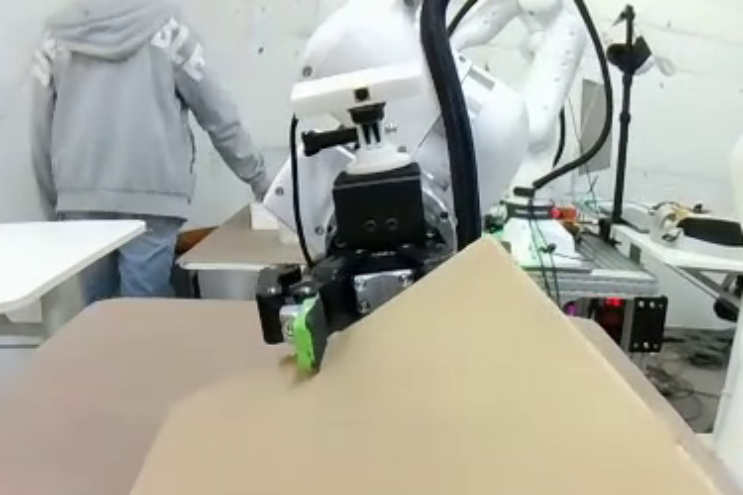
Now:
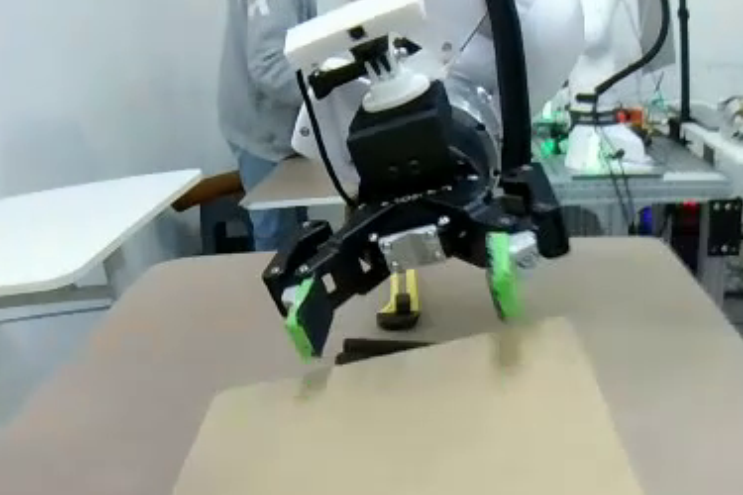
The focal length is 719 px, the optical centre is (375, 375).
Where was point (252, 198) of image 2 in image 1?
[188, 257]
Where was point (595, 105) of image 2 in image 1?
[531, 199]
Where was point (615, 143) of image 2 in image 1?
[547, 237]
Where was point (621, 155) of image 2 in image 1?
[552, 249]
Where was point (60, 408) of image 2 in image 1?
[0, 421]
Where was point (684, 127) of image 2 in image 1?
[614, 228]
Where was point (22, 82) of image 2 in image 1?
out of view
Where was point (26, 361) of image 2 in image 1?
out of view
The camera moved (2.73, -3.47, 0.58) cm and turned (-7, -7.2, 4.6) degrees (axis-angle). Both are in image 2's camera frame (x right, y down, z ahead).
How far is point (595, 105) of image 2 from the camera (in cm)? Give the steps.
Same point in image 1: (531, 199)
Lens distortion: too large to triangulate
Estimated depth ≈ 160.7 cm
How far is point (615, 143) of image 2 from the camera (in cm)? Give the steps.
Same point in image 1: (547, 237)
Lens distortion: too large to triangulate
Estimated depth ≈ 159.9 cm
